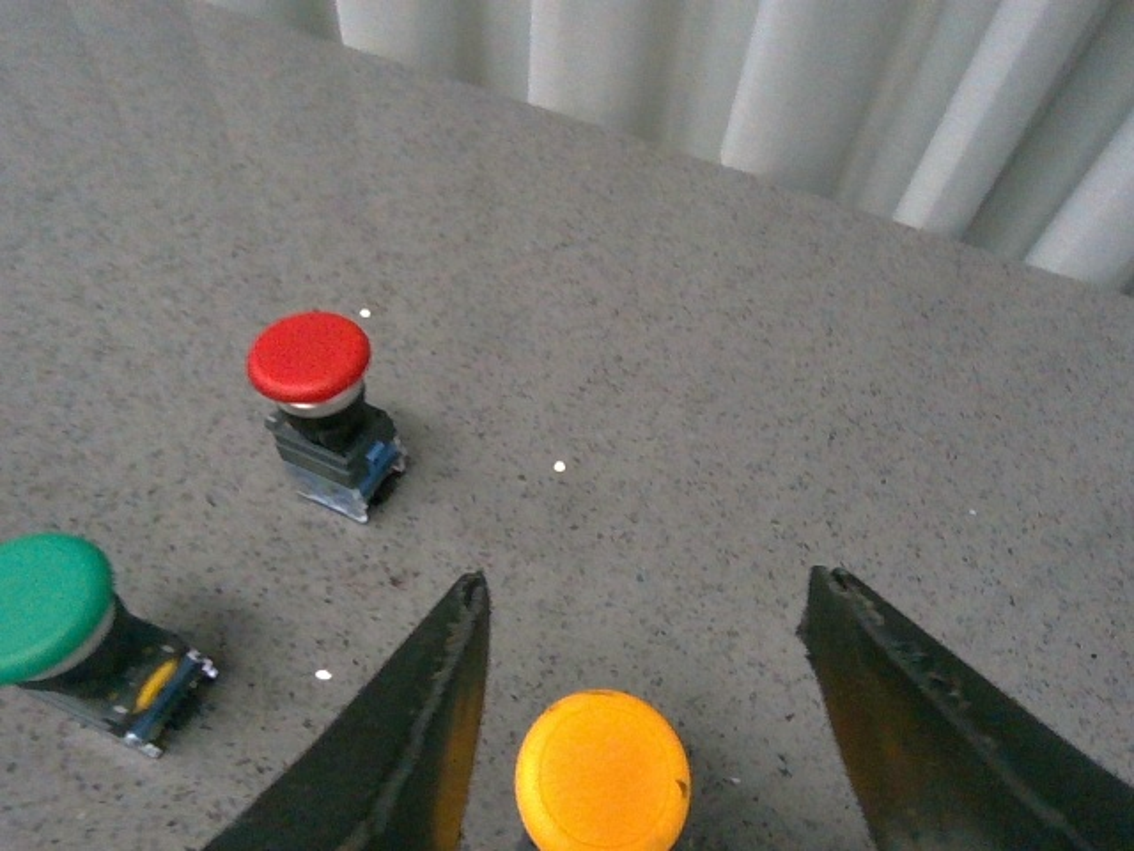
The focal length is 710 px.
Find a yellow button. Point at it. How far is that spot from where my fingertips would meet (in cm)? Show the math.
Where the fingertips would meet: at (623, 592), depth ≈ 10.0 cm
Yellow button: at (605, 780), depth ≈ 15.2 cm
Ahead = object depth - fingertip depth = 15.2 - 10.0 = 5.2 cm
Right of the fingertips ≈ 0.0 cm
Down from the fingertips ≈ 5.3 cm
Straight-line distance = √(ahead² + right² + down²) = √(5.2² + 0.0² + 5.3²) = 7.4 cm
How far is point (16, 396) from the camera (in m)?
0.295
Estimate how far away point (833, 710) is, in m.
0.093
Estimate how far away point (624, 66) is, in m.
0.461
